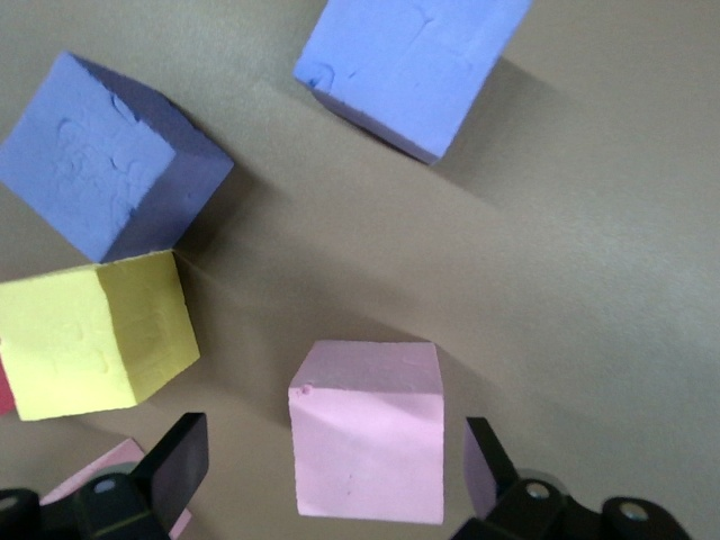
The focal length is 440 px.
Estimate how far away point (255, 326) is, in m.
0.237
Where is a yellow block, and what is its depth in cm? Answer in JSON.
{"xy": [96, 336], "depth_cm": 18.4}
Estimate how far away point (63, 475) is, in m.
0.270
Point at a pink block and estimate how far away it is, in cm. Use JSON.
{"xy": [367, 434], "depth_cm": 17.4}
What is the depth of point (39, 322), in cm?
18.5
